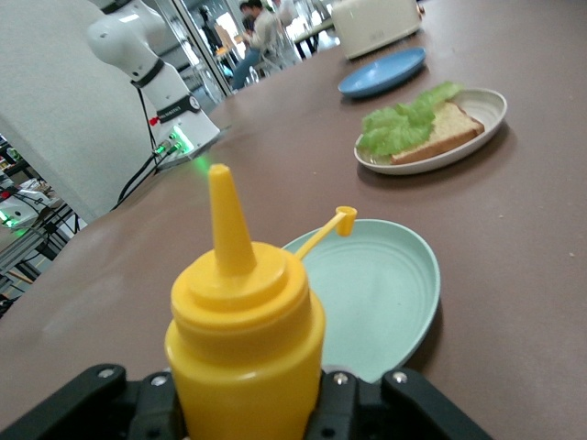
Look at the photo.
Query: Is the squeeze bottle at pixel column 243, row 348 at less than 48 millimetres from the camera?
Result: No.
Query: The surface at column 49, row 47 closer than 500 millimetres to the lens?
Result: No.
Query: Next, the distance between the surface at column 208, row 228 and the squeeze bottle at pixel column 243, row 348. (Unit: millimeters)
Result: 520
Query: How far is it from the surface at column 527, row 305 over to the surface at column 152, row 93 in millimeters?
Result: 1034
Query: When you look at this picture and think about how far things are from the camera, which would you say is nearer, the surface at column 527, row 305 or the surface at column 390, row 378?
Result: surface at column 390, row 378
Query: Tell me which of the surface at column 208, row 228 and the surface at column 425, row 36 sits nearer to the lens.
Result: surface at column 208, row 228
